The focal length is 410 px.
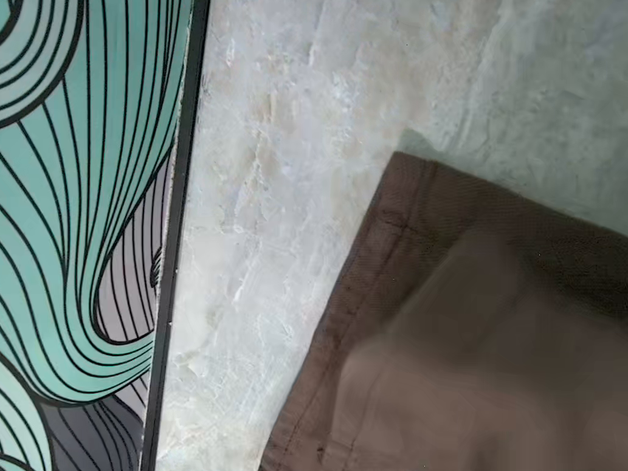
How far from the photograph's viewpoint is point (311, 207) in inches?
7.94

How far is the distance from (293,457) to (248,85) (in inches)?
8.13

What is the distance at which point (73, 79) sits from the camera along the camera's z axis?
20.9cm

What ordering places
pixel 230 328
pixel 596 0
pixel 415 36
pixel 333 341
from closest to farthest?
pixel 596 0 → pixel 415 36 → pixel 333 341 → pixel 230 328

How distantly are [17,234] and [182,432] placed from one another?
17.3cm

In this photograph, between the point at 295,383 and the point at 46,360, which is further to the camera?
the point at 46,360

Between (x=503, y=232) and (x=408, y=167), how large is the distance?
0.147ft

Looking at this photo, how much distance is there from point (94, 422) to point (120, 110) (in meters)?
0.247

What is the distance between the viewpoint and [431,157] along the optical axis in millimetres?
172

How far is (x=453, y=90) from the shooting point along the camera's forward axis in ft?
0.535

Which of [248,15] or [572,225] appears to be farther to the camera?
[248,15]

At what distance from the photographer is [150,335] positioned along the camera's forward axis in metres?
0.357

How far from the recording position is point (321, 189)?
0.646 ft

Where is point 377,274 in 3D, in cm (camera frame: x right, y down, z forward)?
(3.0, 1.8, 19.5)

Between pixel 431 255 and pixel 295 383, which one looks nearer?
pixel 431 255

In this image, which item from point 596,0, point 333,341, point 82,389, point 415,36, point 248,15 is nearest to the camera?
point 596,0

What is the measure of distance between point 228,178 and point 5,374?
18.1 centimetres

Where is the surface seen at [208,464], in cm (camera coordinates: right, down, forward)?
(-7.9, 16.0, 29.3)

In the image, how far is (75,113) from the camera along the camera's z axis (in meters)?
0.217

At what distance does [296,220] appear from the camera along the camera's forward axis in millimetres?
208

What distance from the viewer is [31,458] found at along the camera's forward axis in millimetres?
284

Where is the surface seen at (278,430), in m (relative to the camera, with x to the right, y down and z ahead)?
(-0.023, 0.116, 0.252)

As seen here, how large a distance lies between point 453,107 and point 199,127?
0.417ft
